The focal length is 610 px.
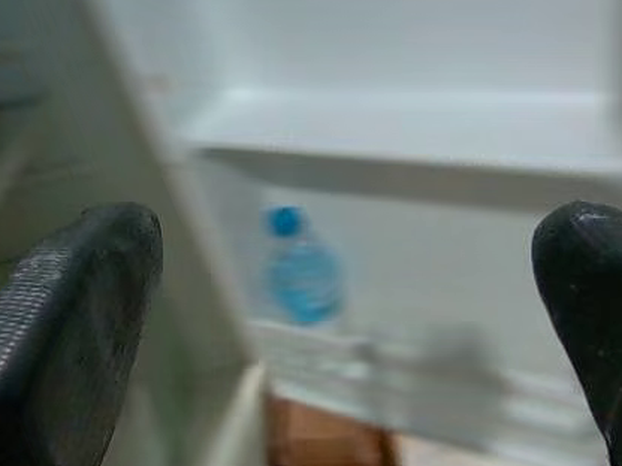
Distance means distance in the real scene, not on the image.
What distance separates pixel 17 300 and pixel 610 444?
0.077 metres

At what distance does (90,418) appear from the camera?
2.99 inches

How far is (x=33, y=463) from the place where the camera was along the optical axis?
64mm

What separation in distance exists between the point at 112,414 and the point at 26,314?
2.6 centimetres

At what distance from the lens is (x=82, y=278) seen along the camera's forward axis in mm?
73

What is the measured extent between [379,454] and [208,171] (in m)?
0.482

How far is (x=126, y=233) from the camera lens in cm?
8.9

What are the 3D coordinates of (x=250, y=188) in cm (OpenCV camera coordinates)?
(-6.0, -4.4, 60.3)

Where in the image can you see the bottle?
(302, 268)

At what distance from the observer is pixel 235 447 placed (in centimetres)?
72.3

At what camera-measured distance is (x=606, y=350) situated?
8.2cm

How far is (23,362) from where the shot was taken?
62 millimetres

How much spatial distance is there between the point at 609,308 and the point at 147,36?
0.482m

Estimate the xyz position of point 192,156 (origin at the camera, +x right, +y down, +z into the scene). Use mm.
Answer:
(-110, -71, 563)

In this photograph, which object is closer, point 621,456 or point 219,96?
point 621,456

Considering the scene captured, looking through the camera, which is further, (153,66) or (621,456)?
(153,66)

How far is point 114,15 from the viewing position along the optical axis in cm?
47.7
